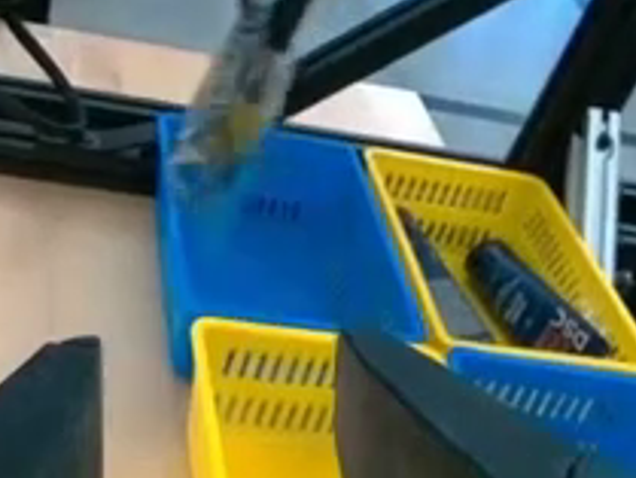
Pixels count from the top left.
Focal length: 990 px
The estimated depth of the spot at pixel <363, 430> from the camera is 0.10 m.
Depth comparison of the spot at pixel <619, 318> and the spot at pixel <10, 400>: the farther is the spot at pixel <619, 318>.
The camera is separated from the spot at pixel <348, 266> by 0.53 m.
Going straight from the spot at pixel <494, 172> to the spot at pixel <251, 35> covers 0.26 m.
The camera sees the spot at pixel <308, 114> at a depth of 0.68 m.
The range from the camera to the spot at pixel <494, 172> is 0.59 m.
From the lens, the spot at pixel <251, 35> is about 0.36 m away.
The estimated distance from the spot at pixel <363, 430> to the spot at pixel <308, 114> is 0.59 m.
